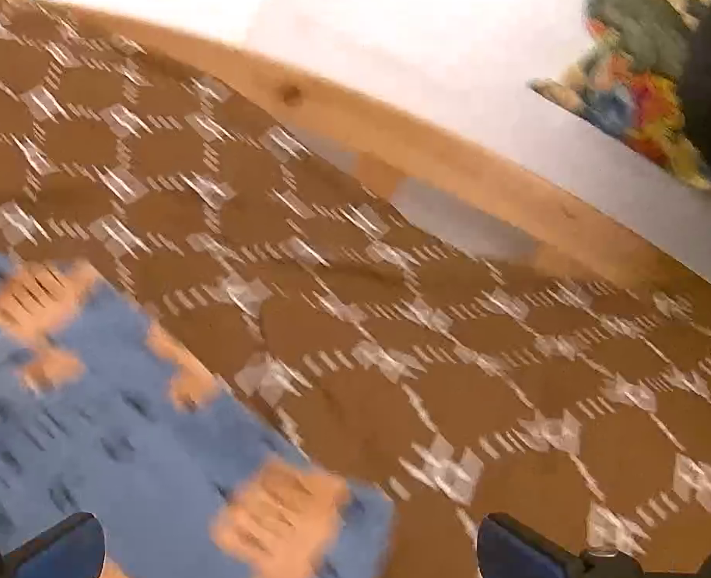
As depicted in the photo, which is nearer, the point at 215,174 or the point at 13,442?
the point at 13,442

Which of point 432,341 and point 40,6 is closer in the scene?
point 432,341

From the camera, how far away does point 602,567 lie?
8.0 cm

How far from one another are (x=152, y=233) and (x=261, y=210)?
105 millimetres

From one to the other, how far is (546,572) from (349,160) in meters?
0.502

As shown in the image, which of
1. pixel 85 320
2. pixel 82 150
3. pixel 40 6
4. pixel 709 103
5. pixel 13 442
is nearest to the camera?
pixel 13 442

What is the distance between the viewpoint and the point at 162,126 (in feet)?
1.593

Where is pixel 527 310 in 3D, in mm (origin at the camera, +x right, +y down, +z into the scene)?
(142, 15, 468)

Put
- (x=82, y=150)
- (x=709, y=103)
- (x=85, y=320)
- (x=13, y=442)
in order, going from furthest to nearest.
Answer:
(x=82, y=150) → (x=709, y=103) → (x=85, y=320) → (x=13, y=442)

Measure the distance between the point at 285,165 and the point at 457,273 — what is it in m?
0.185

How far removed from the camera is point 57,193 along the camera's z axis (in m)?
0.377

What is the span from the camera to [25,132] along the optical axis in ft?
1.290

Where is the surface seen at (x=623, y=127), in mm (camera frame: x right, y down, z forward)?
(300, -187, 586)

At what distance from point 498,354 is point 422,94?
1.096 ft

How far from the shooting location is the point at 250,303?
354mm

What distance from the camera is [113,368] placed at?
0.853 ft

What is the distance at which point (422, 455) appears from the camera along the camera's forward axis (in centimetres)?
28.6

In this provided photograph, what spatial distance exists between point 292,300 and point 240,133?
8.85 inches

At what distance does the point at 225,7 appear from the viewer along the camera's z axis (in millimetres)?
610

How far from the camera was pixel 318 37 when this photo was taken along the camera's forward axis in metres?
0.608

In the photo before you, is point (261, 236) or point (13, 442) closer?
point (13, 442)

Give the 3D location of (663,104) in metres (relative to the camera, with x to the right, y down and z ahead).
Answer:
(0.353, -0.220, 0.576)

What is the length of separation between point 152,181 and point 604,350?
0.372m
